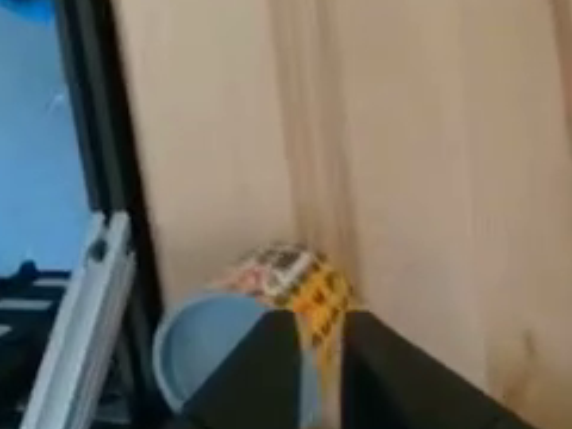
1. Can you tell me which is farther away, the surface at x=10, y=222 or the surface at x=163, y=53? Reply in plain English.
The surface at x=10, y=222, by depth.
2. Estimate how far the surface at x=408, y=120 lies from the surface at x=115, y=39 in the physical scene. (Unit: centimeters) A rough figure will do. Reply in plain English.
Best guess: 13 centimetres.
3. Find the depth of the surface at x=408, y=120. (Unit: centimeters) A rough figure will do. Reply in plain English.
Close to 29 centimetres.
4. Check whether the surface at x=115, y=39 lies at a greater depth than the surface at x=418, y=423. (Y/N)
Y
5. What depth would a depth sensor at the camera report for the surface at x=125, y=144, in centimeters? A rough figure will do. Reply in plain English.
Its depth is about 33 centimetres.
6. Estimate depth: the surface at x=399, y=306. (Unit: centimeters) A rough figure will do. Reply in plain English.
Around 31 centimetres.
